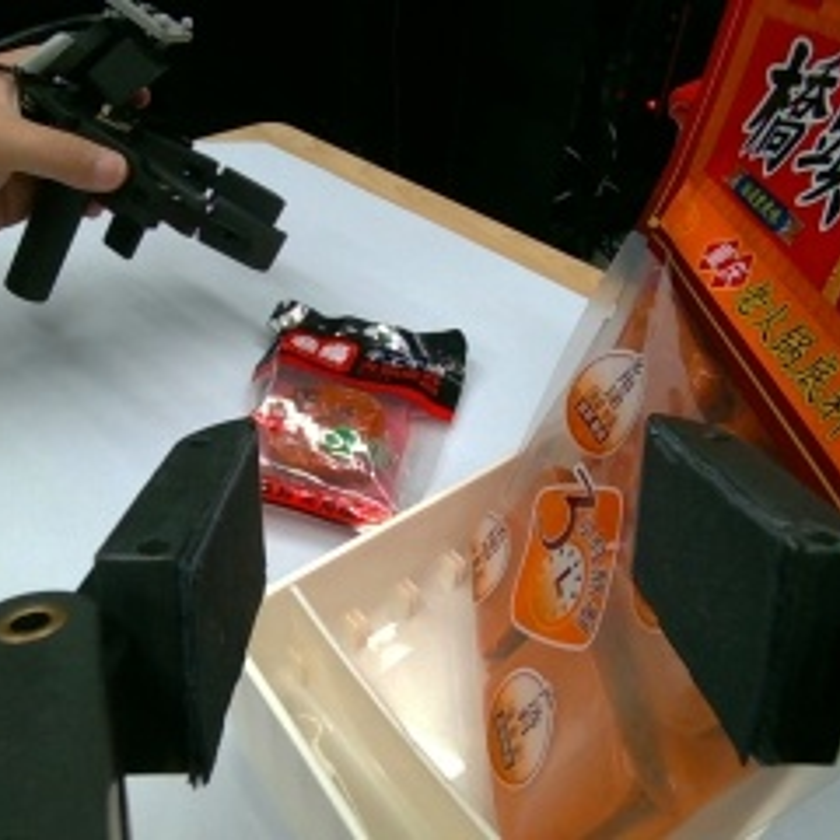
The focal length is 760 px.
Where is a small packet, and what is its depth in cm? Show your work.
Position in the image: (358, 379)
Endpoints: (261, 403), (440, 434)
Apparent size = √((440 - 261)² + (434 - 403)²) = 182 px
Real size ≈ 9.3 cm
Depth = focal length × real size / apparent size = 760 × 9.3 / 182 = 38.8 cm
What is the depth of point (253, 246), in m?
0.381
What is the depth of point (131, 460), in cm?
36.9
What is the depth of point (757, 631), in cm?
7.4
